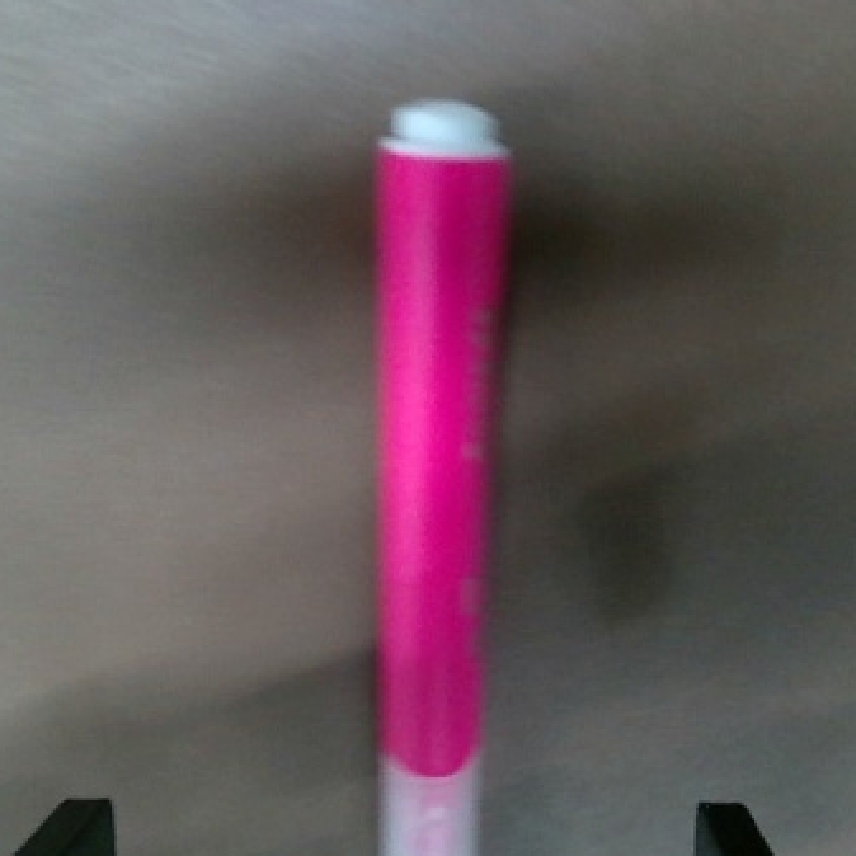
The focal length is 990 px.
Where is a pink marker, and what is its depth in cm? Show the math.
Position in the image: (433, 521)
Edge pixels: (379, 525), (486, 525)
Span in pixels = 486 - 379 = 107 px
Real span ≈ 1.6 cm
Depth = focal length · real span / span in pixels = 990 · 1.6 / 107 = 14.8 cm
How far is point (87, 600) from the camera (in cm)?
15.8
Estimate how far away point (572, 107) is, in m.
0.136
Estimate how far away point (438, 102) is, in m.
0.133
